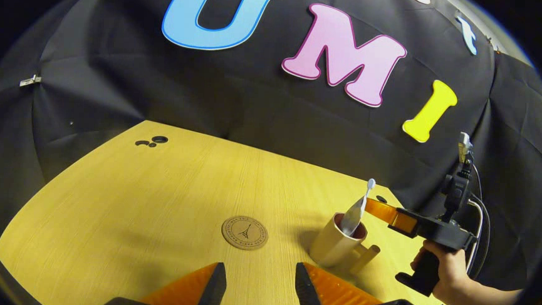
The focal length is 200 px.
Estimate the camera's range to the point at (387,92). Round it.
=> 57 centimeters
Estimate the camera's range to the point at (151,155). Round it.
=> 47 centimeters
Estimate the camera's range to the point at (201,220). Round it.
=> 34 centimeters
